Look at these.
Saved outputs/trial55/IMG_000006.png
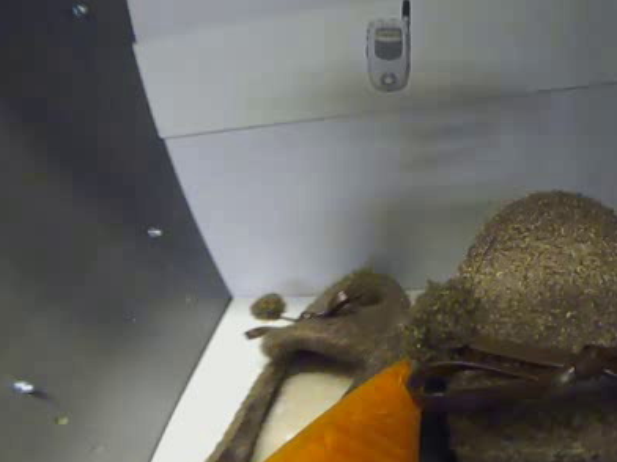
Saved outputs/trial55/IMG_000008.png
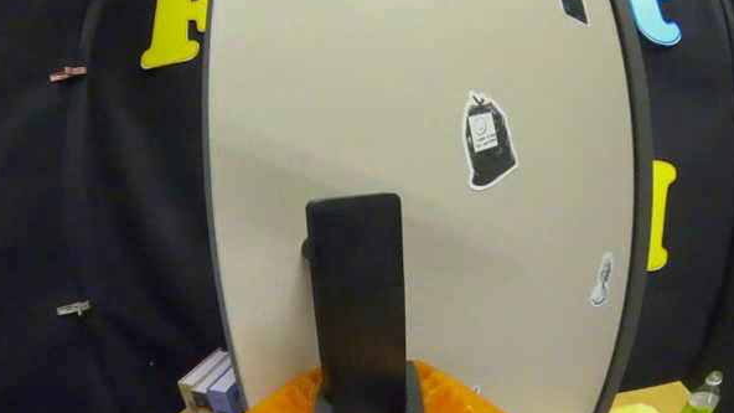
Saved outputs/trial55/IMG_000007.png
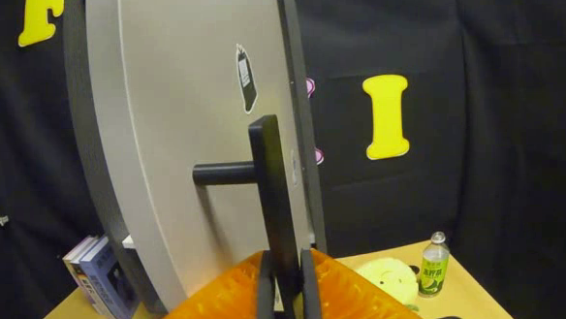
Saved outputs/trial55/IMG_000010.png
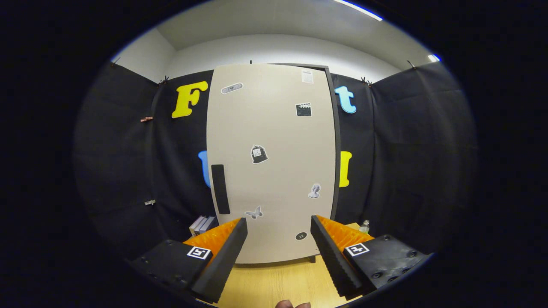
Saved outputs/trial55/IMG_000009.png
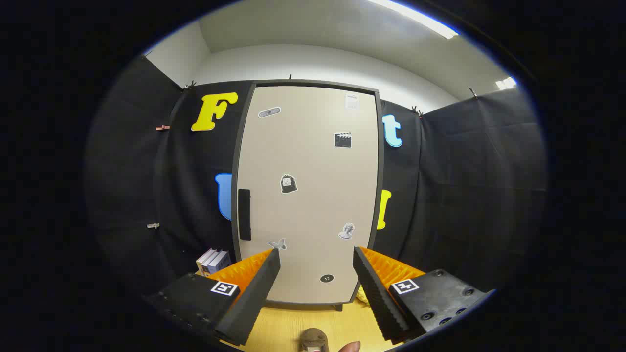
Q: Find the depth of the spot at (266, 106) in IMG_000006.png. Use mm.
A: 317 mm
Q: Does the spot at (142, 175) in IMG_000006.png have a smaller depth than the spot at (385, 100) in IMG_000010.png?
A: Yes
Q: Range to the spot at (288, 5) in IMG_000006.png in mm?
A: 276 mm
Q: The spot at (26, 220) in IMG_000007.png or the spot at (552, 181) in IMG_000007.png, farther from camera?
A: The spot at (26, 220) in IMG_000007.png
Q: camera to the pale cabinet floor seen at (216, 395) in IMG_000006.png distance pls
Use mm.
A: 325 mm
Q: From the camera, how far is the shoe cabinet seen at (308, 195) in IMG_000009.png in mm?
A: 383 mm
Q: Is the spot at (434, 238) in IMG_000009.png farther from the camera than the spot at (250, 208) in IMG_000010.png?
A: Yes
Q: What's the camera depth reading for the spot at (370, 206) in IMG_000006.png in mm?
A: 344 mm
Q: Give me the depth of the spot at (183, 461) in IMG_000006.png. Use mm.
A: 275 mm
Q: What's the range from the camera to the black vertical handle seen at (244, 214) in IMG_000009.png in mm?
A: 373 mm
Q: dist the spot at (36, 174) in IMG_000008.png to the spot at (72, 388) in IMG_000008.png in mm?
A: 637 mm
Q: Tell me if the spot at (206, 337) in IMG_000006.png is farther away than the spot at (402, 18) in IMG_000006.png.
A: Yes
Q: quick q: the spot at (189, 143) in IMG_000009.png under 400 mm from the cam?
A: No
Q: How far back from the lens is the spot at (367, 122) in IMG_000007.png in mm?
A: 973 mm
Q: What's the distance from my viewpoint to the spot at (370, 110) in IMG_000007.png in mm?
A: 963 mm
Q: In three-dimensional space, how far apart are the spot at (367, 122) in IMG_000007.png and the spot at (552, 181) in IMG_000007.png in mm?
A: 628 mm
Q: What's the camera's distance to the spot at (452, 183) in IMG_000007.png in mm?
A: 1055 mm
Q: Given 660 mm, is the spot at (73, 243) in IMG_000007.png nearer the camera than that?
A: No
